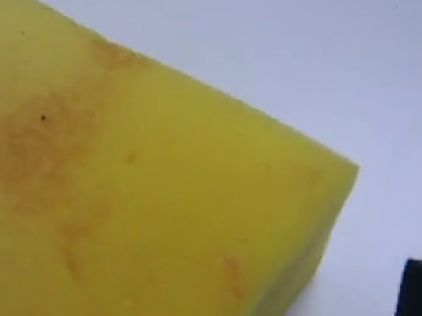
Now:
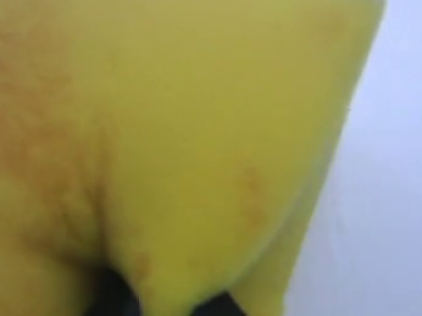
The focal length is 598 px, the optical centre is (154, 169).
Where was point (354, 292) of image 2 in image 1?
out of view
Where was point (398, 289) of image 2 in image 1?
out of view
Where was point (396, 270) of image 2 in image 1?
out of view
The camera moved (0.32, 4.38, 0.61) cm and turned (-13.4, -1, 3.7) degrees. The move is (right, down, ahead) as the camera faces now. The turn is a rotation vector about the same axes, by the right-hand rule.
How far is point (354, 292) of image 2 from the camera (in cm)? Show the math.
Same point in image 1: out of view, so can't triangulate
Depth by eye ~ 14.8 cm
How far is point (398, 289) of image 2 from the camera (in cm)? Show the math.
Same point in image 1: out of view, so can't triangulate
Depth by eye ~ 14.7 cm
